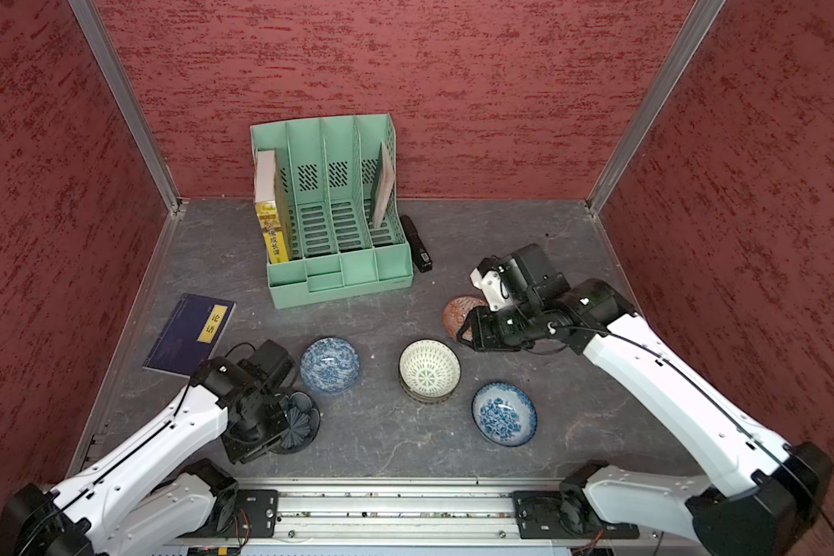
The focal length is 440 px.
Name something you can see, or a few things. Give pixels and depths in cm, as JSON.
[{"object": "dark flower pattern bowl", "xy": [301, 411], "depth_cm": 84.4}, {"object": "pink striped bowl", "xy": [442, 398], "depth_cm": 81.7}, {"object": "green triangle pattern bowl", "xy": [429, 367], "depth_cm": 88.4}, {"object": "aluminium base rail", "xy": [308, 516], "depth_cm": 76.8}, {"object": "green plastic file organizer", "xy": [326, 168], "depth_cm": 115.4}, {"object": "thin pink booklet", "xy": [387, 171], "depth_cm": 104.0}]
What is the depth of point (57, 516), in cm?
42.1
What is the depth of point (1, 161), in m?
0.684
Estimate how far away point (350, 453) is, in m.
0.823
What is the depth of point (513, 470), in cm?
80.6
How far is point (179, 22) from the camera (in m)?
0.888
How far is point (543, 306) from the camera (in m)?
0.567
